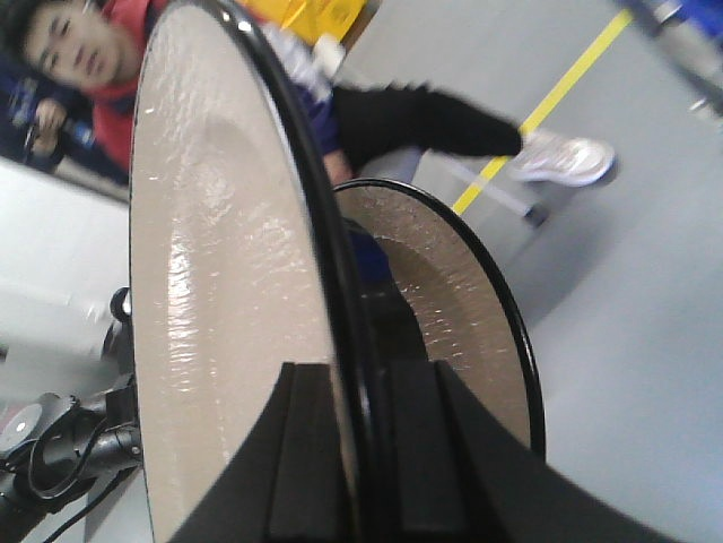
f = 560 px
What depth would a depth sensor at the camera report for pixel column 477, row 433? 9 cm
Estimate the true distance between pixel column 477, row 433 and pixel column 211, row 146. 14 cm
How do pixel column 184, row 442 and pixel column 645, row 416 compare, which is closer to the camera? pixel column 184, row 442
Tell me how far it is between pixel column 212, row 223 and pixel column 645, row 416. 124 cm
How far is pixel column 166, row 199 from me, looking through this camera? 23 cm
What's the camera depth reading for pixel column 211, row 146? 19 cm
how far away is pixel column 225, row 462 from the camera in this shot 21 cm
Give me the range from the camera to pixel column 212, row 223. 21 cm
